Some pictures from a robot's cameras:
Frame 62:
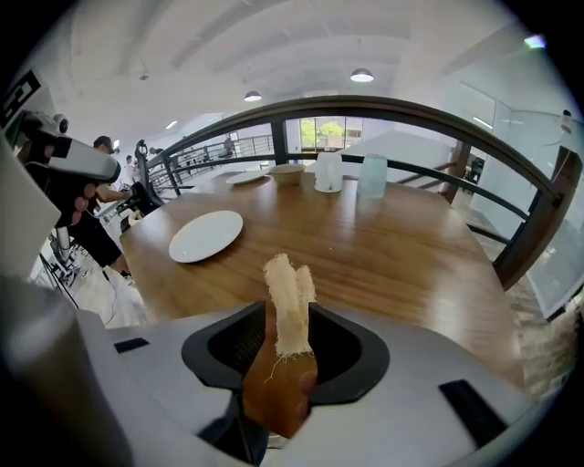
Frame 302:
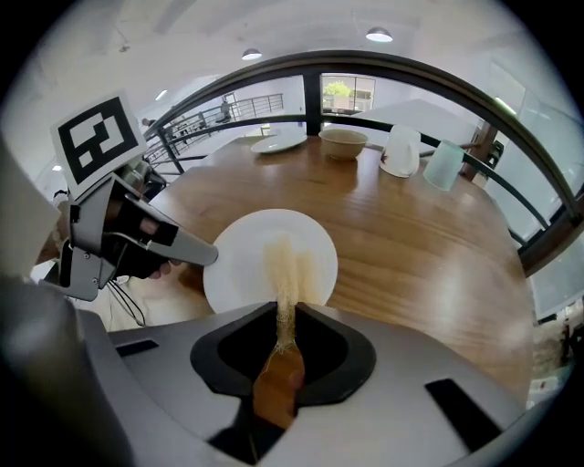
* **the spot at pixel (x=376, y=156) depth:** 29.8 cm
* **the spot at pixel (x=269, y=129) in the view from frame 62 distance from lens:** 411.4 cm
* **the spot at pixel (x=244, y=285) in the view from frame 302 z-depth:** 13.9 cm
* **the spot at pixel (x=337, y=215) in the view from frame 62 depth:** 26.6 cm
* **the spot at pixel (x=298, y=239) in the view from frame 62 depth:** 22.2 cm
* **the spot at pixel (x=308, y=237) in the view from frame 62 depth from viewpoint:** 22.3 cm
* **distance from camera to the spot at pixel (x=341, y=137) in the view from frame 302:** 29.8 cm
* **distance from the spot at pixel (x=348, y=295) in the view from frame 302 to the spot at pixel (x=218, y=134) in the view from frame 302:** 448.1 cm
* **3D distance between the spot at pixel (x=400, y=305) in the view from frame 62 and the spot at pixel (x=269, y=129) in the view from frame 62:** 555.8 cm
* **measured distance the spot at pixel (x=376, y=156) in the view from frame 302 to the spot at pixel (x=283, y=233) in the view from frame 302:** 33.2 cm
